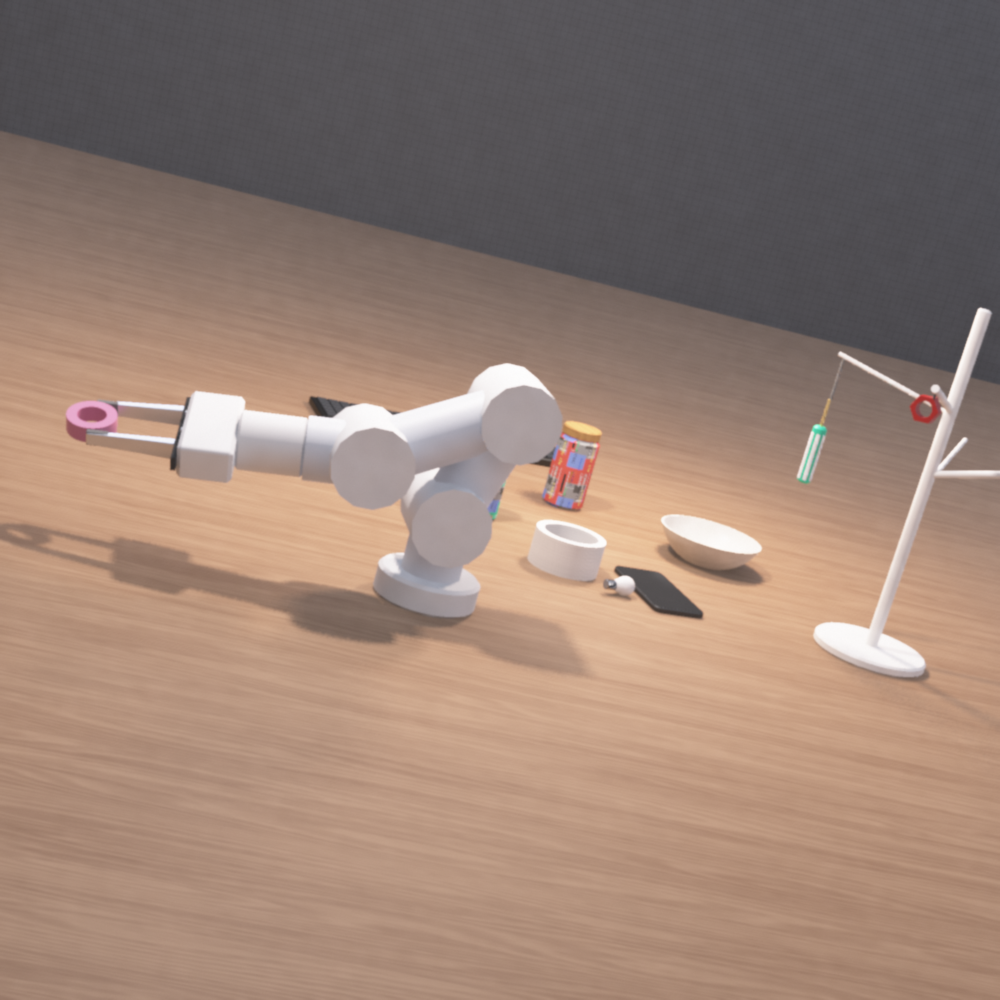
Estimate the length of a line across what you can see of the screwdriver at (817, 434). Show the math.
True size ≈ 11.7 cm
Edges: (802, 482), (829, 399)
Size in pixels = √((829 - 802)² + (482 - 399)²) = 87 px
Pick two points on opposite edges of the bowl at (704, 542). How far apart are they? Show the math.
True size ≈ 13.0 cm
Edges: (663, 529), (750, 558)
Size in pixels = √((750 - 663)² + (558 - 529)²) = 92 px
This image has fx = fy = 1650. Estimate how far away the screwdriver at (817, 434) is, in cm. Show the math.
Distance = focal length × true size / size in pixels = 1650 × 11.7 / 87 = 221.9 cm
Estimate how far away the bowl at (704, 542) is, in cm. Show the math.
Distance = focal length × true size / size in pixels = 1650 × 13.0 / 92 = 233.2 cm
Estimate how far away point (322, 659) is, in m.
1.680
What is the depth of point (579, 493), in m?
2.503
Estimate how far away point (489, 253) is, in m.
5.421
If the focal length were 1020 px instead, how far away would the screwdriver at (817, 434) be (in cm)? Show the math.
Distance = focal length × true size / size in pixels = 1020 × 11.7 / 87 = 137.2 cm
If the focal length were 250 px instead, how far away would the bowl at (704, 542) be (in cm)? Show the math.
Distance = focal length × true size / size in pixels = 250 × 13.0 / 92 = 35.3 cm
